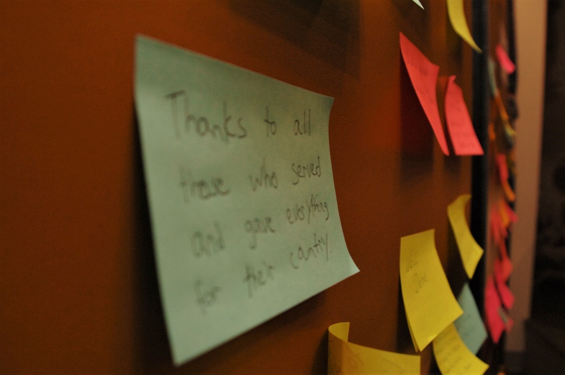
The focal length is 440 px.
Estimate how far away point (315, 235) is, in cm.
17.3
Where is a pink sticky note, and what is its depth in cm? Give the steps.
Position in the image: (424, 86)
Edges: (401, 33), (447, 153)
Span in the image = √((447 − 401)² + (153 − 33)²) = 129 px
Actual span ≈ 7.6 cm
Depth = focal length × actual span ÷ span in the image = 440 × 7.6 ÷ 129 = 25.9 cm
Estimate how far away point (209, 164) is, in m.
0.14
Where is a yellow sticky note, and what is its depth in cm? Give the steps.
Position in the image: (425, 289)
Edges: (417, 234), (433, 339)
Span in the image = √((433 − 417)² + (339 − 234)²) = 106 px
Actual span ≈ 6.4 cm
Depth = focal length × actual span ÷ span in the image = 440 × 6.4 ÷ 106 = 26.6 cm
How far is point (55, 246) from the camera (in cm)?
12.0
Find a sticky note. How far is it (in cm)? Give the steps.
Position in the image: (234, 194)
Edges: (209, 59), (256, 325)
Span in the image = √((256 − 209)² + (325 − 59)²) = 270 px
Actual span ≈ 8.8 cm
Depth = focal length × actual span ÷ span in the image = 440 × 8.8 ÷ 270 = 14.3 cm
